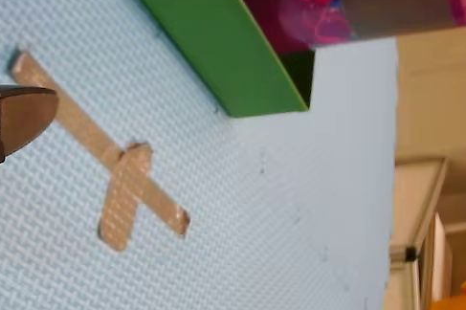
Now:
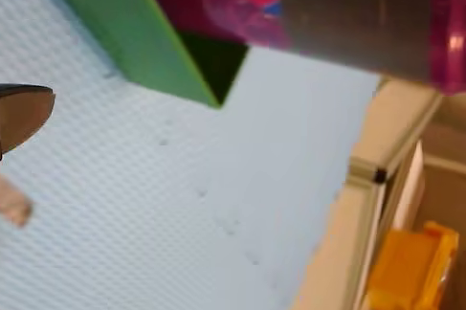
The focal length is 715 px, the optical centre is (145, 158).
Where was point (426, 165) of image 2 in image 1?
[447, 234]
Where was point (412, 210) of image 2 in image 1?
[446, 280]
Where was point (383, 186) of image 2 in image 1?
[415, 263]
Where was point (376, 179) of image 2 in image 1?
[408, 258]
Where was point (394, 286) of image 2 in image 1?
out of view
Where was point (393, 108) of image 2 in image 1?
[404, 192]
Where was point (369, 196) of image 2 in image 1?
[406, 277]
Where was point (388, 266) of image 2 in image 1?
out of view
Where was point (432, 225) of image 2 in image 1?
out of view
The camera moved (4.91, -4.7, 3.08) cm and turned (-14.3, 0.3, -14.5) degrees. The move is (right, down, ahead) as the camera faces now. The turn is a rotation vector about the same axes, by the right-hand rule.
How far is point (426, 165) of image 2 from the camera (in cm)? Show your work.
Match in image 1: (447, 234)
Lens distortion: too large to triangulate
Estimated depth ≈ 183.9 cm
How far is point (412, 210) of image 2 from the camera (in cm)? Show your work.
Match in image 1: (446, 280)
Lens distortion: too large to triangulate
Estimated depth ≈ 184.1 cm
